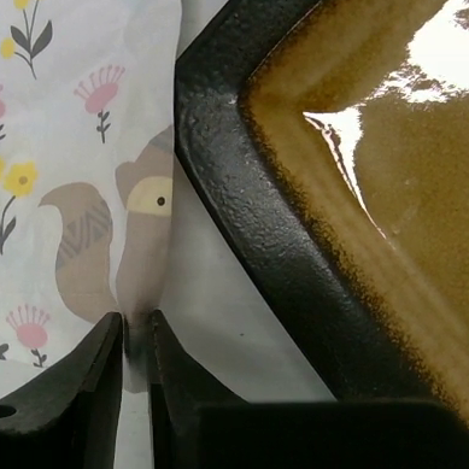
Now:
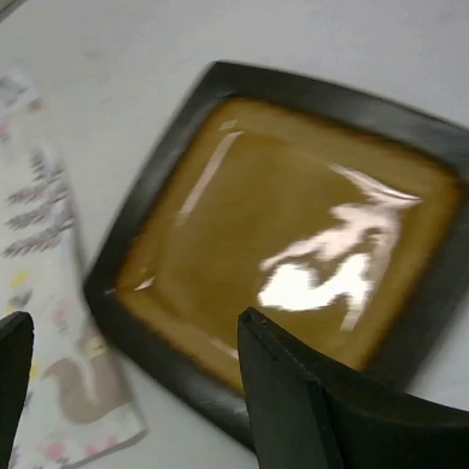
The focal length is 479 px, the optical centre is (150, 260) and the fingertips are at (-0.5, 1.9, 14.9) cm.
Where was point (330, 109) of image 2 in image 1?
out of view
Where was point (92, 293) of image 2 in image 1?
[191, 85]
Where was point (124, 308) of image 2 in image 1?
[255, 138]
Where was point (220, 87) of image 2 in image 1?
out of view
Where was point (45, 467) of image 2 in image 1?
[12, 348]
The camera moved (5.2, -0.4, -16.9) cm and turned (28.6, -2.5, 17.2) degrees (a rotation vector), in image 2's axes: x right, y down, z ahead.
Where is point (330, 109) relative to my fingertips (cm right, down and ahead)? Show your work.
Match in image 1: out of view, so can't triangulate
Estimated depth: about 27.1 cm
Right of the camera = (x - centre x) * depth / focal length = (330 - 150) * 27.1 / 479 = 10.2 cm
Down from the camera = (y - centre y) * depth / focal length = (109 - 260) * 27.1 / 479 = -8.5 cm
Offset = (right, down, depth) - fingertips = (10.2, -8.5, 27.1) - (-0.5, 1.9, 14.9) = (10.7, -10.4, 12.2) cm
Would closing now pinch that exact spot? no
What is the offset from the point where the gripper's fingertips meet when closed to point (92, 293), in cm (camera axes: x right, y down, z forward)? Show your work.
Match in image 1: (191, 85)
Lens distortion: small
Corrected for the turn = (191, 85) rotated by (-28.6, 2.5, -17.2) degrees = (194, 321)
Shift in x = 194 - 92 = 102 px
Pixels from centre = 194 - 150 = 44 px
Depth = (focal length * move right - pixels from centre * move ahead) / shift = (479 * 5.2 - 44 * (-16.9)) / 102 = (2490.8 - (-743.6)) / 102 = 3234.4 / 102 = 31.7 cm
Right of the camera = (x - centre x) * depth / focal length = (92 - 150) * 31.7 / 479 = -3.8 cm
Down from the camera = (y - centre y) * depth / focal length = (293 - 260) * 31.7 / 479 = 2.2 cm
Offset = (right, down, depth) - fingertips = (-3.8, 2.2, 31.7) - (-0.5, 1.9, 14.9) = (-3.3, 0.3, 16.8) cm
Would closing now pinch that exact spot? no
